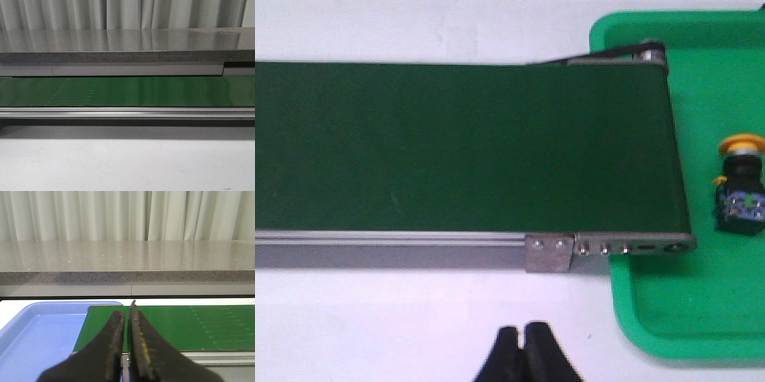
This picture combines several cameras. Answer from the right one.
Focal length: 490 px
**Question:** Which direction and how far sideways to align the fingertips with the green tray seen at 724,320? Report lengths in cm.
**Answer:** right: 14.3

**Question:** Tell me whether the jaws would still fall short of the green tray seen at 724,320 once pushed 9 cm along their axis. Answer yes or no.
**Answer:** yes

